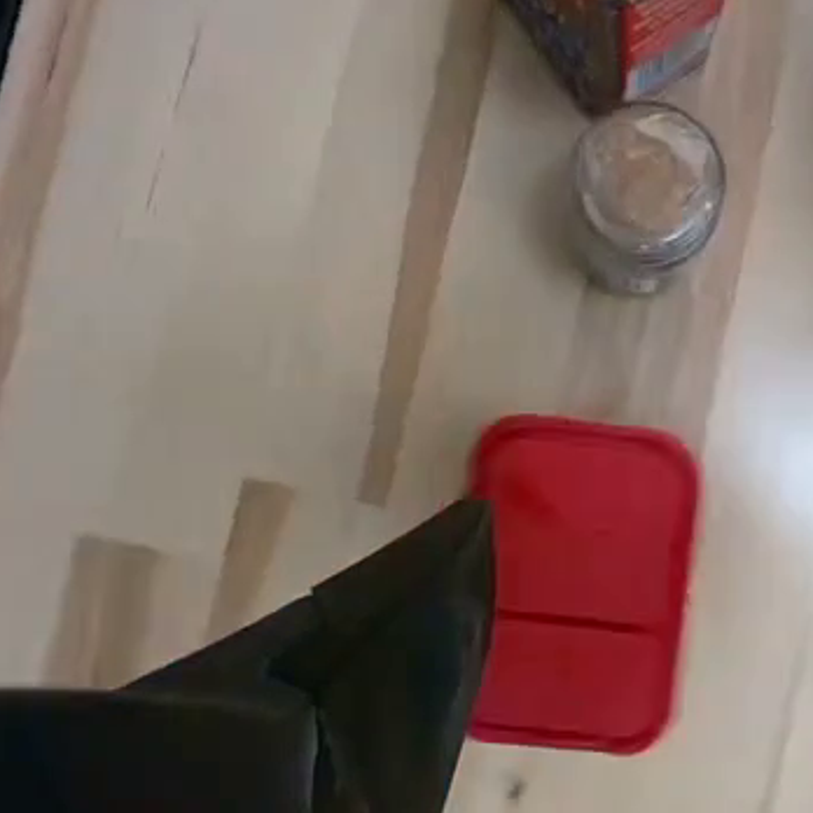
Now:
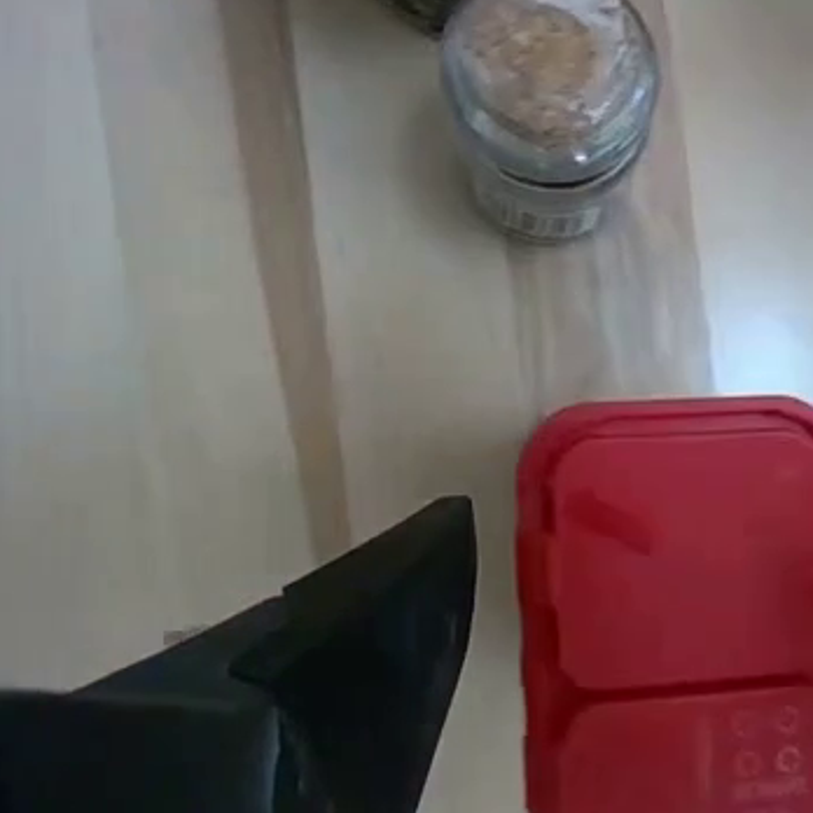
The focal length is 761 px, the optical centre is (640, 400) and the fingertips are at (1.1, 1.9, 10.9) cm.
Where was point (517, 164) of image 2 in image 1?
[601, 236]
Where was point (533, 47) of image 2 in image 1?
[637, 164]
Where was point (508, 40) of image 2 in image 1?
[621, 154]
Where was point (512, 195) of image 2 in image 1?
[595, 253]
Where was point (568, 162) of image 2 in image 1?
[636, 247]
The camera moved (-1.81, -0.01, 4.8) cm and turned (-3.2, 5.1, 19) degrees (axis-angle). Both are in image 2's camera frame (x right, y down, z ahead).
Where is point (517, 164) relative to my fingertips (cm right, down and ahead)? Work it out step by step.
Same point in image 1: (601, 236)
Lens distortion: small
With the camera's turn undone = (601, 236) rotated by (3.2, -5.1, -19) degrees = (473, 223)
Parallax in y = 223 - 164 = 59 px
Pixels from centre = 223 - 400 = -177 px
Depth = (focal length · move down - pixels from centre · move ahead) / parallax = (761 · (-0.01) - (-177) · 4.8) / 59 = (-7.61 - (-849.6)) / 59 = 841.99 / 59 = 14.3 cm
Right of the camera = (x - centre x) · depth / focal length = (517 - 640) · 14.3 / 761 = -2.3 cm
Down from the camera = (y - centre y) · depth / focal length = (164 - 400) · 14.3 / 761 = -4.4 cm
Offset = (right, down, depth) - fingertips = (-2.3, -4.4, 14.3) - (1.1, 1.9, 10.9) = (-3.4, -6.3, 3.4) cm
Between the fingers? no
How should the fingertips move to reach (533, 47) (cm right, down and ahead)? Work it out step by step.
Same point in image 1: (637, 164)
Lens distortion: small
With the camera's turn undone = (637, 164) rotated by (3.2, -5.1, -19) degrees = (483, 141)
Parallax in y = 141 - 47 = 94 px
Pixels from centre = 141 - 400 = -259 px
Depth = (focal length · move down - pixels from centre · move ahead) / parallax = (761 · (-0.01) - (-259) · 4.8) / 94 = (-7.61 - (-1243.2)) / 94 = 1235.59 / 94 = 13.1 cm
Right of the camera = (x - centre x) · depth / focal length = (533 - 640) · 13.1 / 761 = -1.8 cm
Down from the camera = (y - centre y) · depth / focal length = (47 - 400) · 13.1 / 761 = -6.1 cm
Offset = (right, down, depth) - fingertips = (-1.8, -6.1, 13.1) - (1.1, 1.9, 10.9) = (-2.9, -8.0, 2.2) cm
Between the fingers? no
